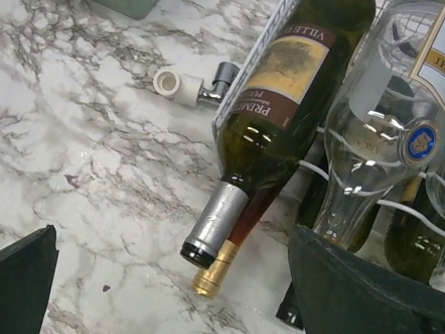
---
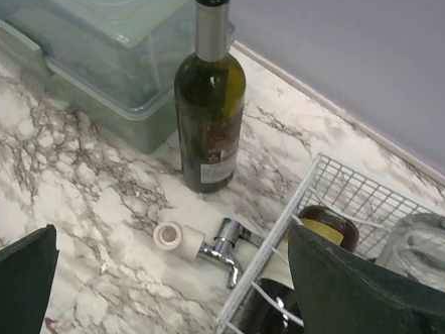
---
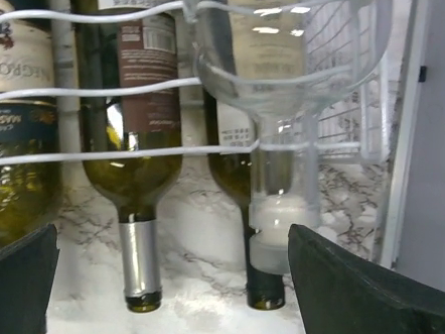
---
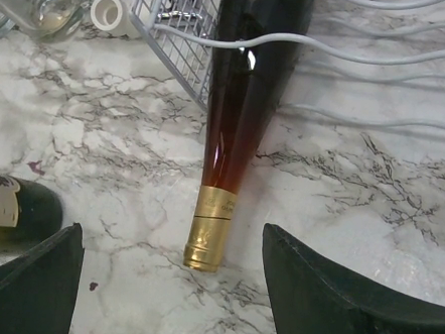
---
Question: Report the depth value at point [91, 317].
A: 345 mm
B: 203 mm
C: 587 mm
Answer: A

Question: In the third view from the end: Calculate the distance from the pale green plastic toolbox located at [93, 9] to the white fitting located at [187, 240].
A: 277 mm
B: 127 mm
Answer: A

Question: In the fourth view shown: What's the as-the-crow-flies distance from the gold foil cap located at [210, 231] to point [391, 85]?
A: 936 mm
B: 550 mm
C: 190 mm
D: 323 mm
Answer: C

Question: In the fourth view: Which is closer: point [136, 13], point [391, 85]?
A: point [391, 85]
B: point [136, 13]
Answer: B

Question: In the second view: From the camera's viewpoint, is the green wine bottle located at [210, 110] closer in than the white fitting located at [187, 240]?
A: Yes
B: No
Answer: A

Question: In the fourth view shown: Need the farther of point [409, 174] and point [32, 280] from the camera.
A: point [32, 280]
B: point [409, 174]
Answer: B

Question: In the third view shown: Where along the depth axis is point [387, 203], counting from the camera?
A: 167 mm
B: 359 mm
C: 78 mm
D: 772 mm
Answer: B

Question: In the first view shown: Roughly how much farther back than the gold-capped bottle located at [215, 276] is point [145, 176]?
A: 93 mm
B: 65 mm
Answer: A

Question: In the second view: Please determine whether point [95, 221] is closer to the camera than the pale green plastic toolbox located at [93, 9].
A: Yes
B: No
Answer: B

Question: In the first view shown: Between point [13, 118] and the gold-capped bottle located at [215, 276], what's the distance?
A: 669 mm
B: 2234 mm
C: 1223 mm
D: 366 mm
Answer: D

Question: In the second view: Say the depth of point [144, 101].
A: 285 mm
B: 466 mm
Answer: B

